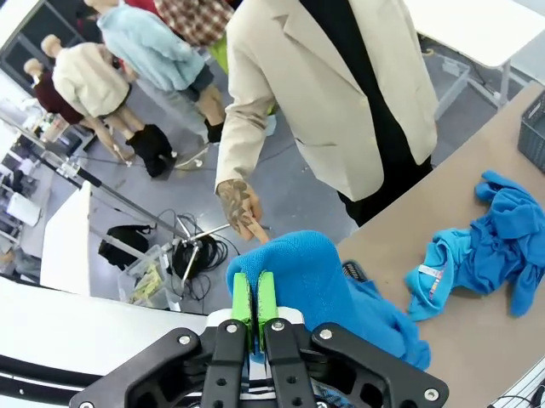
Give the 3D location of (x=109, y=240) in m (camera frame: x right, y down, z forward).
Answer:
(-1.210, 0.265, 2.084)

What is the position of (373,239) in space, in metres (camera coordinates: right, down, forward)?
(0.272, 0.091, 0.795)

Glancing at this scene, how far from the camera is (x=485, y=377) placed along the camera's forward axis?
0.50m

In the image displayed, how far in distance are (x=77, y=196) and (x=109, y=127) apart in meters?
1.59

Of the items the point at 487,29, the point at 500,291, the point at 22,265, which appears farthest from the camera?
the point at 22,265

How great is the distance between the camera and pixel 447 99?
1.78m

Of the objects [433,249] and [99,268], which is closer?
[433,249]

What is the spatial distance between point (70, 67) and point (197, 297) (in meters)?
2.06

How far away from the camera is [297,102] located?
27.97 inches

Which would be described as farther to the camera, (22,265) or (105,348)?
(22,265)

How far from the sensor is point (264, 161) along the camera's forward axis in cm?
234.8

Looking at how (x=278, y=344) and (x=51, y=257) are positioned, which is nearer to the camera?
(x=278, y=344)

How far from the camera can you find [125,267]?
2.43 m

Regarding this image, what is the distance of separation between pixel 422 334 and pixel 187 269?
1.74 meters

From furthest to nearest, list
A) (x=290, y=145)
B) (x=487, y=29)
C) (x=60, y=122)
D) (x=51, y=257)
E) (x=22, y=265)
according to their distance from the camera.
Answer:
(x=60, y=122) > (x=22, y=265) > (x=290, y=145) > (x=51, y=257) > (x=487, y=29)

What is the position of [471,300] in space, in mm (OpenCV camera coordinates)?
(474, 226, 602)

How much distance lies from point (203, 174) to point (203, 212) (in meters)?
0.38

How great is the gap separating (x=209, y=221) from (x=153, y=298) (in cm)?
72.2

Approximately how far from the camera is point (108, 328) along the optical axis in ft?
3.31

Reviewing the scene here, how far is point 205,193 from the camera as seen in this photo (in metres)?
2.49

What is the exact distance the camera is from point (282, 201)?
2096mm

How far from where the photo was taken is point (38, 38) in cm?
378.9

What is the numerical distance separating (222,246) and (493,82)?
7.836 ft
